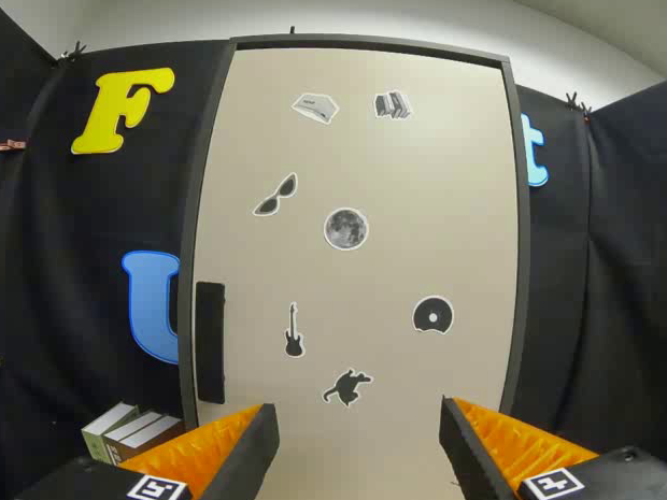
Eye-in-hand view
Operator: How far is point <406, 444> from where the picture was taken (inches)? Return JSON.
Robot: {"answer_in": 13.2}
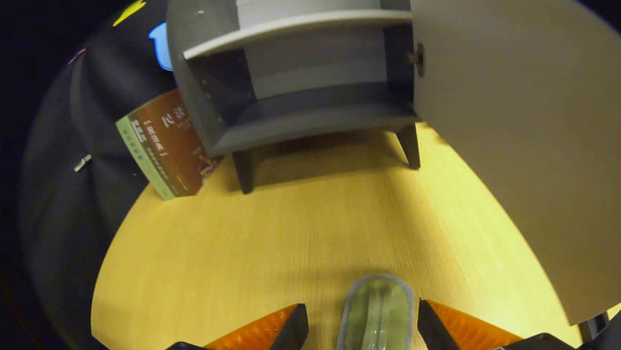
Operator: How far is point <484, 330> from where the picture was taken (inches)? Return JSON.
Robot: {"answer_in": 2.4}
